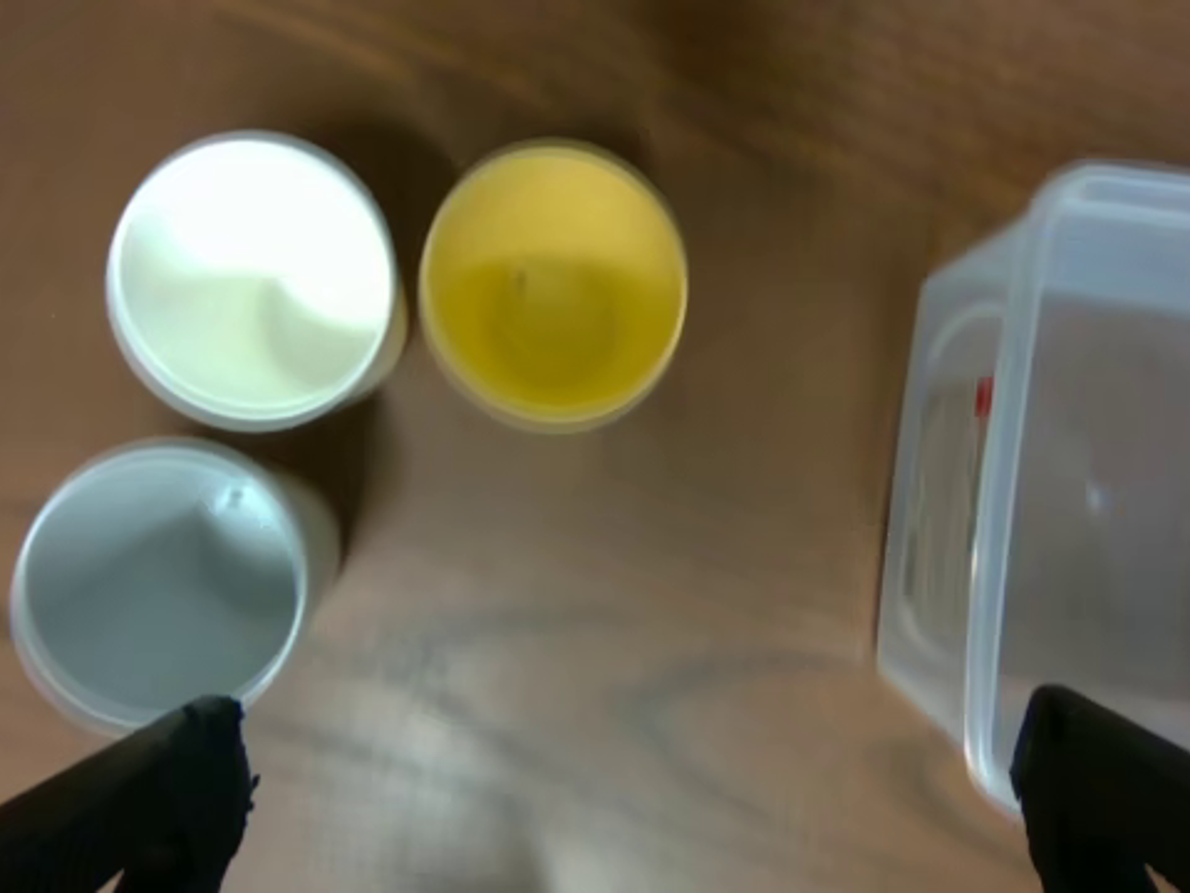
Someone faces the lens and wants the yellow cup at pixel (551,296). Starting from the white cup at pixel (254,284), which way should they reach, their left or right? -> Left.
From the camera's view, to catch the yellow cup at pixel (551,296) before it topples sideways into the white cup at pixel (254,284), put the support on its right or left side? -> Left.
